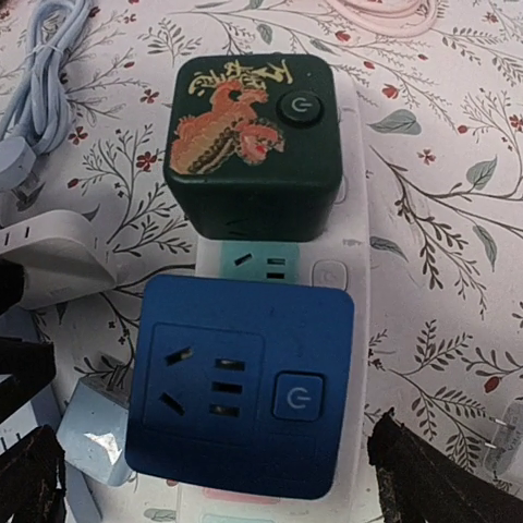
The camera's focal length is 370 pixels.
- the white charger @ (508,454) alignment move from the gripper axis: right: 14.6 centimeters; down: 5.4 centimeters
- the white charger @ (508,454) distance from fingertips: 15.6 centimeters
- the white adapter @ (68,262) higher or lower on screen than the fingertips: higher
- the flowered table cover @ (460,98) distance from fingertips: 24.7 centimeters
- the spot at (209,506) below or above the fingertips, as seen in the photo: below
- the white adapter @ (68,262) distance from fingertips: 11.5 centimeters
